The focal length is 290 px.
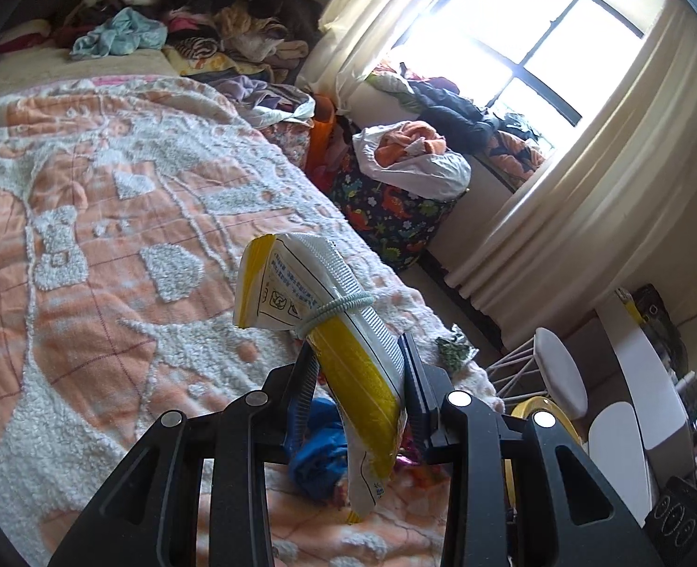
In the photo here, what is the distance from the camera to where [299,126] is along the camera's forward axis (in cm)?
115.5

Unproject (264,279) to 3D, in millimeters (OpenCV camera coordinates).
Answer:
(-29, -1, 96)

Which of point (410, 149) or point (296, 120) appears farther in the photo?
point (296, 120)

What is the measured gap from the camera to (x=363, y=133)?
1.041 metres

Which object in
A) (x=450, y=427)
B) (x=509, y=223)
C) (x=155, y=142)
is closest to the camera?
(x=450, y=427)

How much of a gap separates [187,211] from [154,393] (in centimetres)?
17.1

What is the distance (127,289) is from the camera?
158 millimetres

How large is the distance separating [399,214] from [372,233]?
0.149m

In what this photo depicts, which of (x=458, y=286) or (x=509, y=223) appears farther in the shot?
(x=458, y=286)

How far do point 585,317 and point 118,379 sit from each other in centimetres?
158.3

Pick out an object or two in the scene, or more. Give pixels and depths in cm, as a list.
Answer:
- yellow-and-white packet [335, 325]: 8.7 cm
- blue wrapper [315, 455]: 13.7 cm
- bed [121, 213]: 19.0 cm

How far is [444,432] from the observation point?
0.223 ft

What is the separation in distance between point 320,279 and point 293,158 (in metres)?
1.307

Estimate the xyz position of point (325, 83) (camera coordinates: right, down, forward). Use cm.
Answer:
(-13.5, -109.4, 130.2)

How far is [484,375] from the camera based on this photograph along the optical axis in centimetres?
33.7

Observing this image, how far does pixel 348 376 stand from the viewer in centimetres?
8.6

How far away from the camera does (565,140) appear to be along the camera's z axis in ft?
2.786

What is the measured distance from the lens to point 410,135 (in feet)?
3.291
